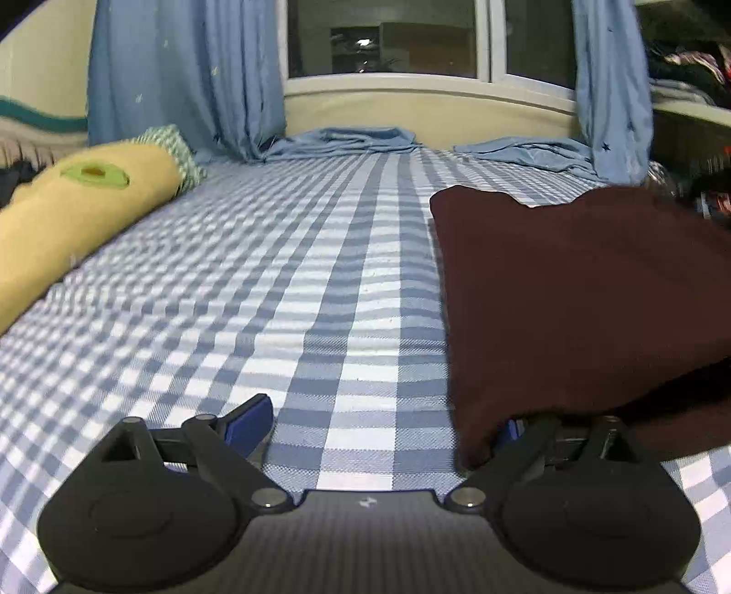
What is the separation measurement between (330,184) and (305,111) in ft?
2.263

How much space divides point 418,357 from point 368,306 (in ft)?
0.219

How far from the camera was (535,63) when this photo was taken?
0.975 metres

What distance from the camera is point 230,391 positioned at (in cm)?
18.1

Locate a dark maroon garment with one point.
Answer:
(570,292)

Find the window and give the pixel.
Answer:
(384, 41)

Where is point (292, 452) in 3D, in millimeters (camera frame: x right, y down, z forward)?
(-36, 64, 147)

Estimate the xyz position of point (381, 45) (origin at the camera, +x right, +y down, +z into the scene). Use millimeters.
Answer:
(45, -1059, 1019)

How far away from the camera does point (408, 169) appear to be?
754mm

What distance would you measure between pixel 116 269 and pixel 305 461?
0.374 meters

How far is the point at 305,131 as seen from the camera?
3.630ft

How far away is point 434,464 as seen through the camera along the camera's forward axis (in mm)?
141

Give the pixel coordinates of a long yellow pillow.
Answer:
(77,219)

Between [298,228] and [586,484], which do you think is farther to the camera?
[298,228]

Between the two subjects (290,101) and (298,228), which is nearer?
(298,228)

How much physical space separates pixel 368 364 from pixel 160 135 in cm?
80.0

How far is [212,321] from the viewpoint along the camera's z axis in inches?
9.59

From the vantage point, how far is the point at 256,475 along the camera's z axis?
68 mm

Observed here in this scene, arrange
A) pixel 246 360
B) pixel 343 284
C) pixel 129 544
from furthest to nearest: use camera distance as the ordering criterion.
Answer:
1. pixel 343 284
2. pixel 246 360
3. pixel 129 544

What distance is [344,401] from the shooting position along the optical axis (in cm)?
17.5

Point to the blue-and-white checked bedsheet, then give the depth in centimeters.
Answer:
(297,283), 28.8 centimeters
